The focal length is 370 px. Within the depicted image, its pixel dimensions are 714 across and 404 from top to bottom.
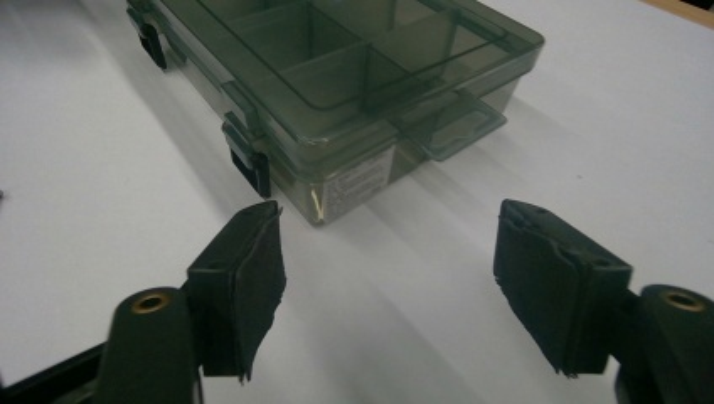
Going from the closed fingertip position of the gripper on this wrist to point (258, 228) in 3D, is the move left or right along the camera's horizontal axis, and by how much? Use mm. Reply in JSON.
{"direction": "left", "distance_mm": 31}

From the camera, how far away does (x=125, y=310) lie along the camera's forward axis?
63mm

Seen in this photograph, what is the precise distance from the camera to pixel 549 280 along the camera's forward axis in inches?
2.98

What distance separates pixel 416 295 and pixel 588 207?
3.77 inches

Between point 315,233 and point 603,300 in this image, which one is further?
point 315,233

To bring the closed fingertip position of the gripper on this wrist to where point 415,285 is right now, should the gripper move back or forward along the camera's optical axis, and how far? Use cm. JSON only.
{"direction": "forward", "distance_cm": 2.8}

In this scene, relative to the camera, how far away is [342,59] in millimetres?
160

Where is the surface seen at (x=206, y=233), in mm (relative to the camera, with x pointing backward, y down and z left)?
(-149, 12, 61)

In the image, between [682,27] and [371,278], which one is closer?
[371,278]

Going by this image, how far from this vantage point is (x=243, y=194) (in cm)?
16.1

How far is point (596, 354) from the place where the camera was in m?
0.069

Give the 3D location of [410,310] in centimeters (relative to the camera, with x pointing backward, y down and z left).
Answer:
(-13.4, 3.9, -2.0)

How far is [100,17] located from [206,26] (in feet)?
0.506

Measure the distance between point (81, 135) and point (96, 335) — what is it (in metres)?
0.108

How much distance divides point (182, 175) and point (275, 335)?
0.287 ft

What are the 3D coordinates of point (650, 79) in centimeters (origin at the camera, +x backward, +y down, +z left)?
(-23.5, -8.0, -19.2)

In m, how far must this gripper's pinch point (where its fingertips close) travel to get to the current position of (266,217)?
0.039

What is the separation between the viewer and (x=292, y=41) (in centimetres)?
19.6

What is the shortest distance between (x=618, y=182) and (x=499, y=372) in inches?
4.72

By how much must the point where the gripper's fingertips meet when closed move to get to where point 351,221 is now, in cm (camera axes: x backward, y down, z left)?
(-4.4, -0.1, 1.1)

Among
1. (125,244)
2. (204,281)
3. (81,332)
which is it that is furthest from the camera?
(125,244)

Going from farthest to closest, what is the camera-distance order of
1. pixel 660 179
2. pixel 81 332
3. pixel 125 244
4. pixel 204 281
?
pixel 660 179, pixel 125 244, pixel 81 332, pixel 204 281

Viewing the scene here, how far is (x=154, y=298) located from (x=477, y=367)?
0.104 meters

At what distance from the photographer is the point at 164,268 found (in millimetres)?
138

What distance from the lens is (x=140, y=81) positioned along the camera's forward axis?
207 millimetres

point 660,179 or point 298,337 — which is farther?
point 660,179

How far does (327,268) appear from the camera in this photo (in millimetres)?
142
